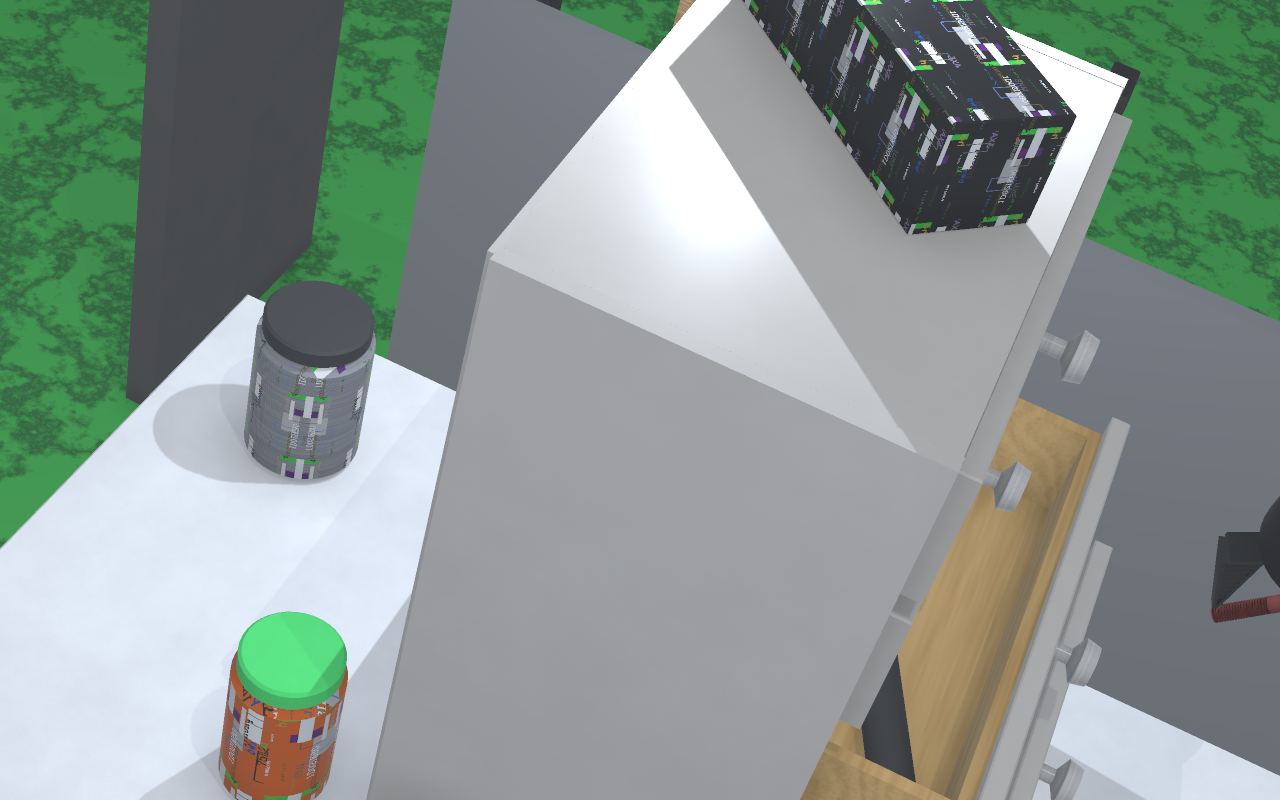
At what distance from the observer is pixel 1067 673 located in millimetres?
1089

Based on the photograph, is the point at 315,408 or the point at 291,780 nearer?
the point at 291,780

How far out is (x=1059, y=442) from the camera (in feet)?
3.944

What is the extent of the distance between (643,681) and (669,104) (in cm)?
28.5

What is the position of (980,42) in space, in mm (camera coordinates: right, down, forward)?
(163, -171, 934)

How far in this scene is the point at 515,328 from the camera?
86.1 cm

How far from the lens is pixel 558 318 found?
2.782 ft

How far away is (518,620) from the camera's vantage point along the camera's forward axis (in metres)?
0.977

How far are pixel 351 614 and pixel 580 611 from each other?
1.304ft

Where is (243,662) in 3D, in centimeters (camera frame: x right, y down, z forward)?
(-22.7, 15.0, 112.0)

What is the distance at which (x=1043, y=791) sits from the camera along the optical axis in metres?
1.338

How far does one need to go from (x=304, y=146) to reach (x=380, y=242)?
27.7 centimetres

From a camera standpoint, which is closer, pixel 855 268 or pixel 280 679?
pixel 855 268

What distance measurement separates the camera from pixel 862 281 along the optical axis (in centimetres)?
89.1

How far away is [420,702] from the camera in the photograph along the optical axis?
3.438ft

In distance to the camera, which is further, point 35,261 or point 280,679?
point 35,261

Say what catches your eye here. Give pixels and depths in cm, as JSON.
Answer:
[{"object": "jar", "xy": [283, 708], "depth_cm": 111.9}]

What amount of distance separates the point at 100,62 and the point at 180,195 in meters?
0.829
